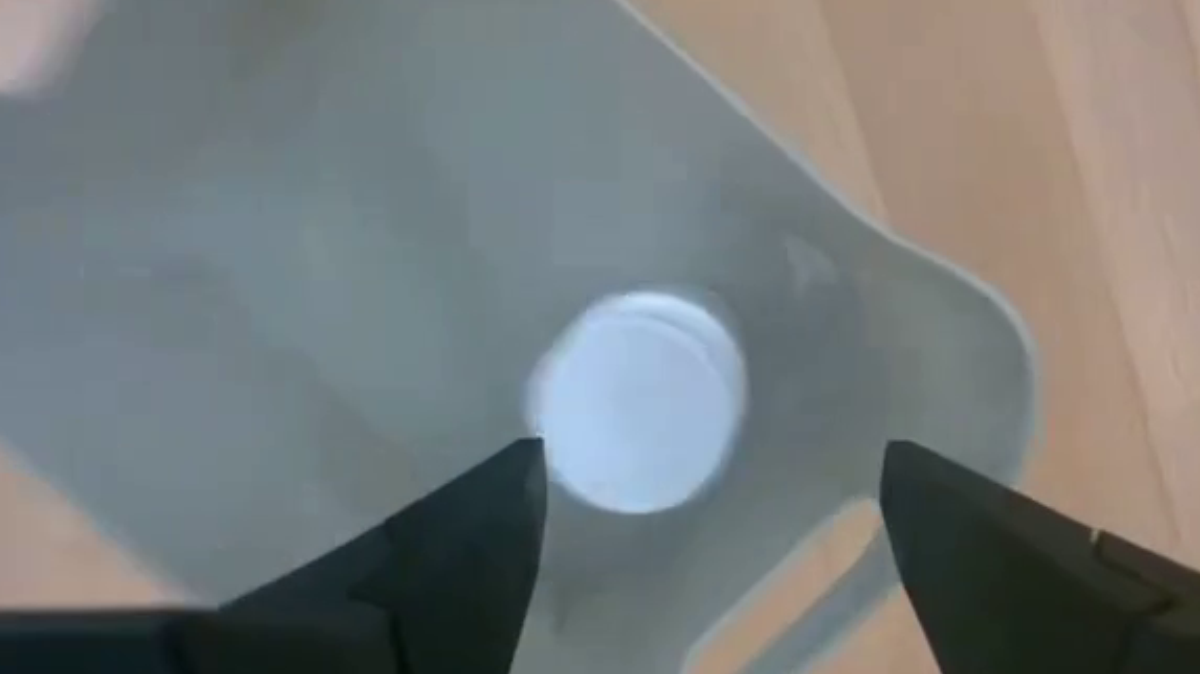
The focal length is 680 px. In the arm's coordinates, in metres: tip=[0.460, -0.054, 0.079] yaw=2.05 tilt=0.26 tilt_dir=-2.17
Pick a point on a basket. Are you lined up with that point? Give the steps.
Basket: at (300, 254)
Spot straight below the gripper: (726, 378)
Error right in the image ≈ -0.131 m
Error up in the image ≈ 0.036 m
Image right, in the arm's axes = (cos(yaw), sin(yaw)) = (cos(2.05), sin(2.05)) = (-0.461, 0.887)
Image up, in the arm's axes = (-sin(yaw), cos(yaw)) = (-0.887, -0.461)
Move = error right * image right + error up * image up = -0.131 * (-0.461, 0.887) + 0.036 * (-0.887, -0.461) = (0.028, -0.133) m
New position = tip + move = (0.460, -0.054) + (0.028, -0.133) = (0.488, -0.187) m
Distance to move = sqrt(0.028^2 + (-0.133)^2) = 0.136 m
Lined up (within 0.02 m)? 0.136 >= 0.02, so no
